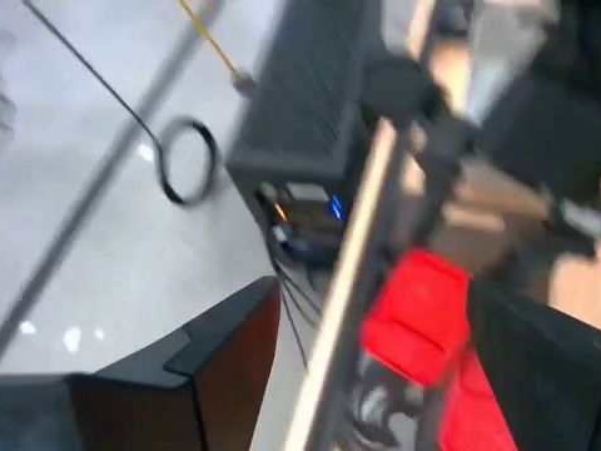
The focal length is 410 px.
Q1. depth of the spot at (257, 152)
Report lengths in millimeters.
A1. Close to 820 mm.

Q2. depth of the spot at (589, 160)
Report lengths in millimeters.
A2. Close to 152 mm.

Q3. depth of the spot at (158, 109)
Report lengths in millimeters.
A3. Close to 1734 mm.

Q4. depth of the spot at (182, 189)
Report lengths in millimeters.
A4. Close to 1460 mm.

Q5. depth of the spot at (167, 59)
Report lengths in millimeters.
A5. Close to 1883 mm.

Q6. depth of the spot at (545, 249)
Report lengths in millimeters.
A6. Close to 191 mm.

